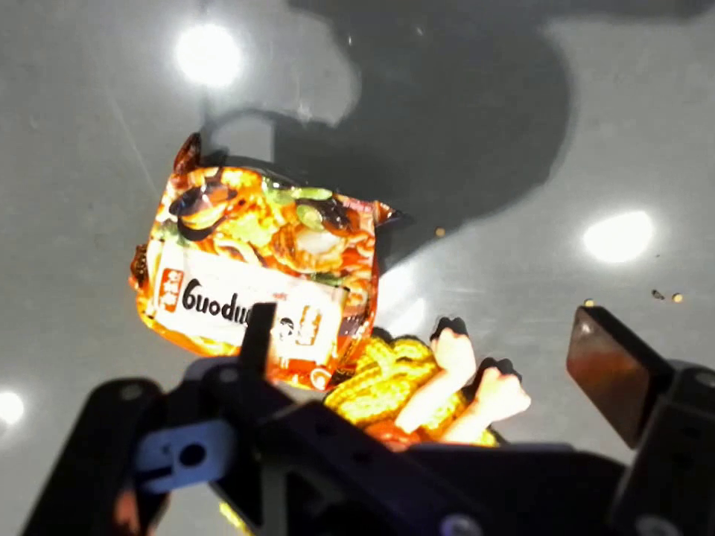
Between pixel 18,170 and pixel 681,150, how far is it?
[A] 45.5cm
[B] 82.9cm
A

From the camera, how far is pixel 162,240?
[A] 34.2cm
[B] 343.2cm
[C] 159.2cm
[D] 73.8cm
A

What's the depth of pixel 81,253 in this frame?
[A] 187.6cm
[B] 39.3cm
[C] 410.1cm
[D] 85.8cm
B

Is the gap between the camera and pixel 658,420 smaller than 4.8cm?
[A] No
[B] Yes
A

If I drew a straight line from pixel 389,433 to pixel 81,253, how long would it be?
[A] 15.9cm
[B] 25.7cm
B

